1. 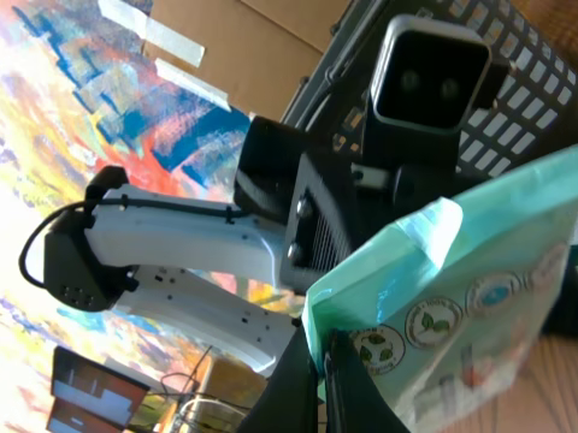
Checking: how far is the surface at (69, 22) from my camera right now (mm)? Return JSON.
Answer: {"result_mm": 871}
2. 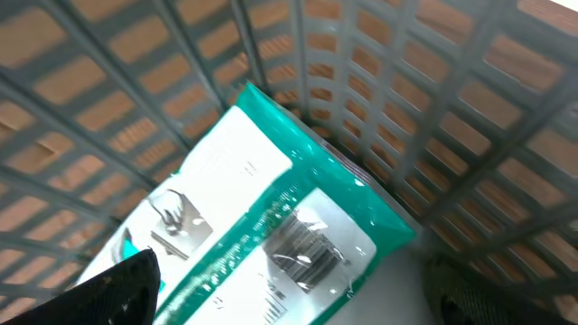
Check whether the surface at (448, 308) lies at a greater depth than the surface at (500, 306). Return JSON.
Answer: {"result": true}
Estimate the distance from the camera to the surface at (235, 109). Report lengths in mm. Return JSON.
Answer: {"result_mm": 226}
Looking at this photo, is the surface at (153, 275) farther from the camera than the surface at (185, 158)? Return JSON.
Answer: {"result": false}
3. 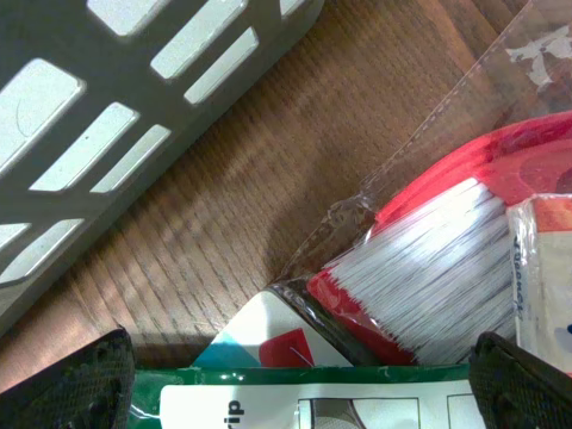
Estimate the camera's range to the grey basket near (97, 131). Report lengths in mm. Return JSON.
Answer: {"result_mm": 86}
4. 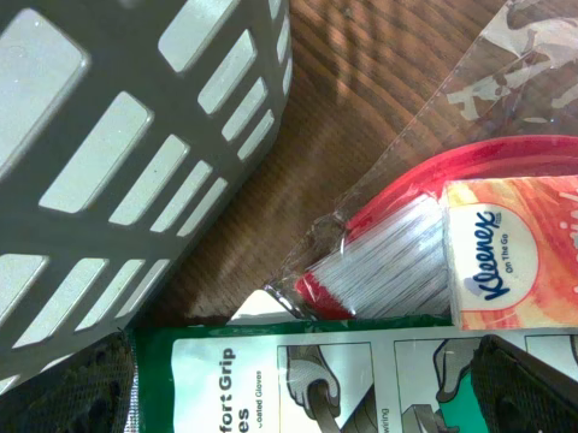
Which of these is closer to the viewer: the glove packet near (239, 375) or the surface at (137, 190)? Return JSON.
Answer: {"result": "surface at (137, 190)"}
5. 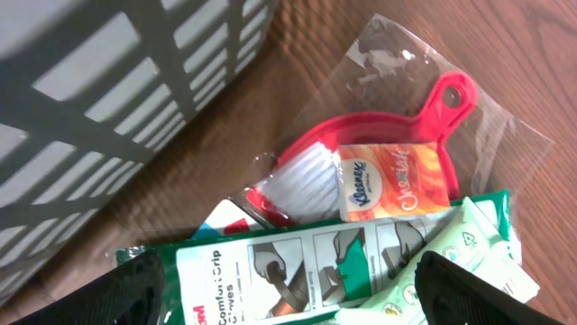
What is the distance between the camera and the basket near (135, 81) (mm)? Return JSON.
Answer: {"result_mm": 97}
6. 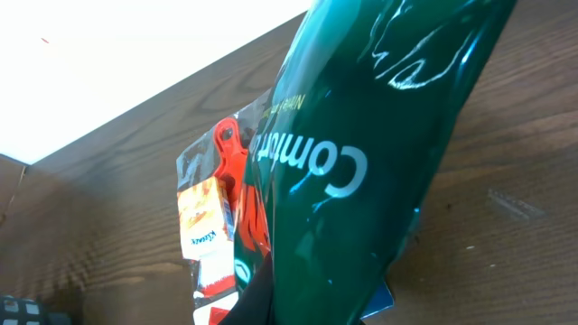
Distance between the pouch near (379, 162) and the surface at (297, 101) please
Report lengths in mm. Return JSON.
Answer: {"result_mm": 33}
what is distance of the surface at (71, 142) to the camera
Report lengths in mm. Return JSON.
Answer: {"result_mm": 625}
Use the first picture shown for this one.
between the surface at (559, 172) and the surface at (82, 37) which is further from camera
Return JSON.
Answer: {"result": "surface at (82, 37)"}
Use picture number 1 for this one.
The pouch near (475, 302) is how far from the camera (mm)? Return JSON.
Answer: {"result_mm": 105}
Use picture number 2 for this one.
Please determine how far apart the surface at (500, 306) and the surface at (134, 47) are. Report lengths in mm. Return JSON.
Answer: {"result_mm": 182}
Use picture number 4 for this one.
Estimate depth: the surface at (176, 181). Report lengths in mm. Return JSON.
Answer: {"result_mm": 117}
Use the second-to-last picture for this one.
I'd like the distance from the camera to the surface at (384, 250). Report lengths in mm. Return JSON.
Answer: {"result_mm": 225}
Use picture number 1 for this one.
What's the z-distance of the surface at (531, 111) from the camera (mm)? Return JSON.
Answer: {"result_mm": 398}
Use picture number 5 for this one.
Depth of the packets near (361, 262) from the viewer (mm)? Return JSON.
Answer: {"result_mm": 223}
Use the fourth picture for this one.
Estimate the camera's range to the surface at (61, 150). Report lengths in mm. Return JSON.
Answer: {"result_mm": 70}
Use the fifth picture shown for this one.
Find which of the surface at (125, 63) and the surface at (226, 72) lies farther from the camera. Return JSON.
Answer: {"result": "surface at (226, 72)"}
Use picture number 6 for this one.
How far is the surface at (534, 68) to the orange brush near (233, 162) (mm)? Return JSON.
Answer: {"result_mm": 322}
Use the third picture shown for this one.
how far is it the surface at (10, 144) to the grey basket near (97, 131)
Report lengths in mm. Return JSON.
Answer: {"result_mm": 20}
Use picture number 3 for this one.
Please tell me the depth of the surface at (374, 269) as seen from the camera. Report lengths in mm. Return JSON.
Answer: {"result_mm": 144}
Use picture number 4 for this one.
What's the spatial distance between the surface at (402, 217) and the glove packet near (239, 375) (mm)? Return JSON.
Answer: {"result_mm": 100}
